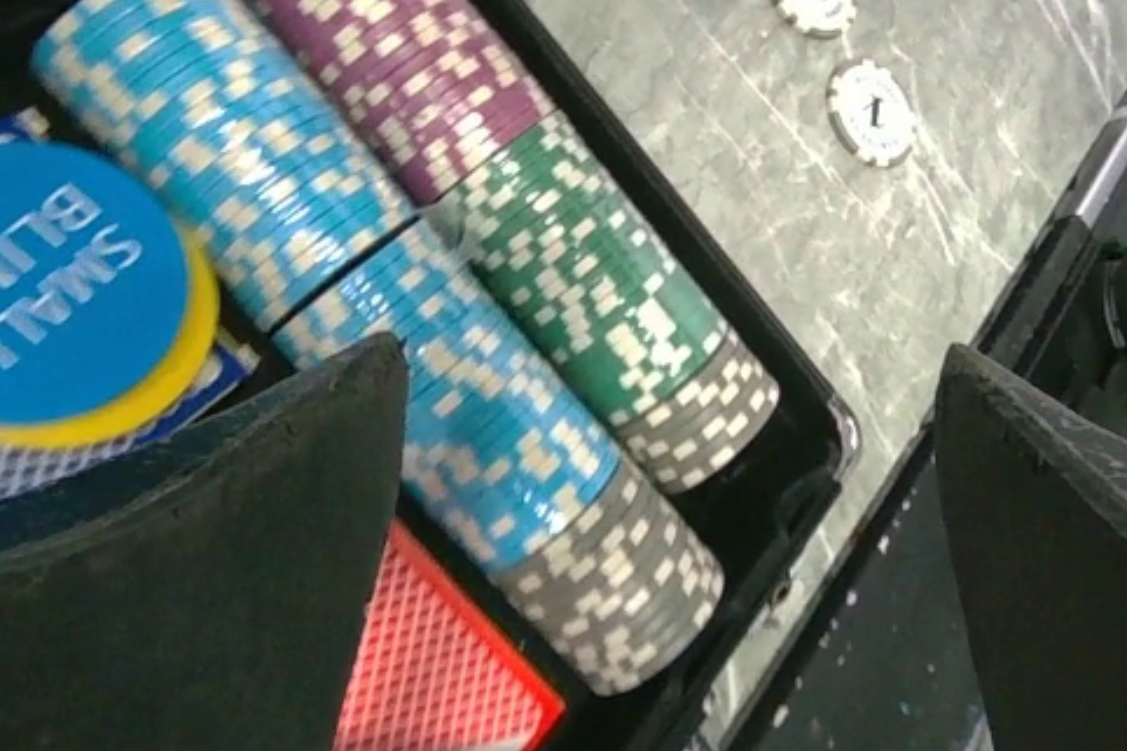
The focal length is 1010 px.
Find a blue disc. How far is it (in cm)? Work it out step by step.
Position in the image: (15, 281)
Edge pixels: (10, 145), (20, 421)
Span in the image = sqrt((20 - 10)^2 + (421 - 145)^2) = 276 px
Actual span: about 4.8 cm
Distance from the camera = focal length * actual span / span in the image = 1010 * 4.8 / 276 = 17.6 cm
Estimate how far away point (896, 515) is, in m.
0.319
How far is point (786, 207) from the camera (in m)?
0.328
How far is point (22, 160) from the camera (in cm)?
17.7
